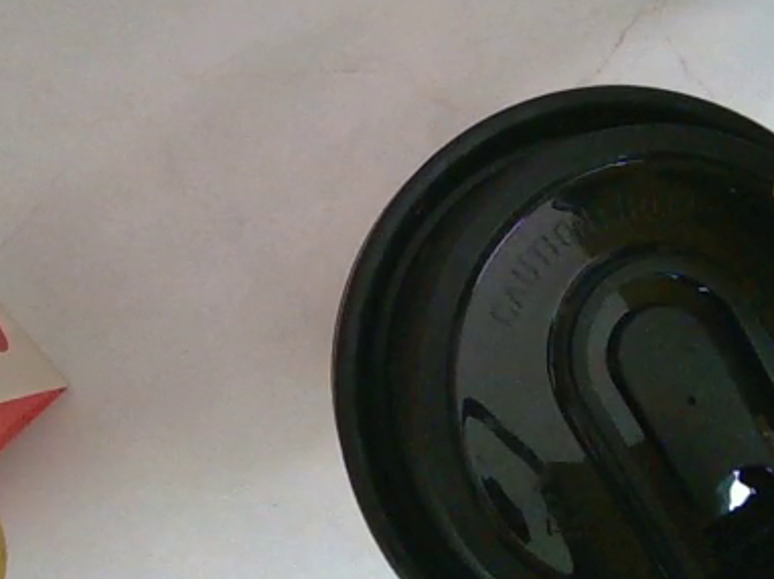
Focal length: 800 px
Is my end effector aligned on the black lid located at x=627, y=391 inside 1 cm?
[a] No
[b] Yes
[a]
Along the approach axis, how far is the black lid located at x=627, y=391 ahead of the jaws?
0.7 in
